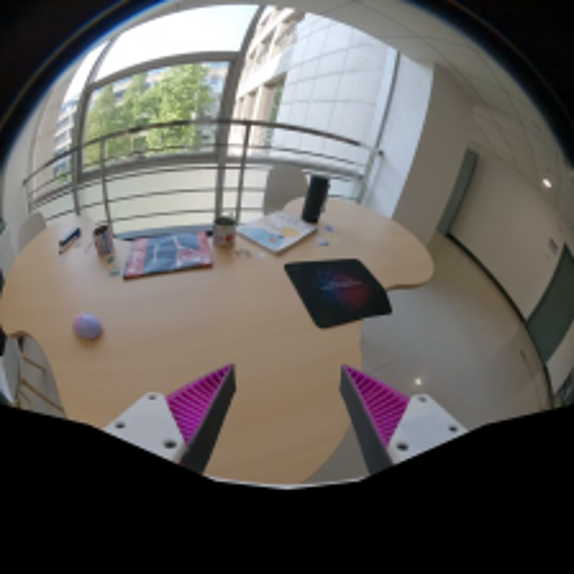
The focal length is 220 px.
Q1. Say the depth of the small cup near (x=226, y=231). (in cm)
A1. 64.8 centimetres

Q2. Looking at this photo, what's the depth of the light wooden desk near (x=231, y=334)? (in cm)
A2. 46.1 centimetres

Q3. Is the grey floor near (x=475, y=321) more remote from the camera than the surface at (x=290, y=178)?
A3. Yes

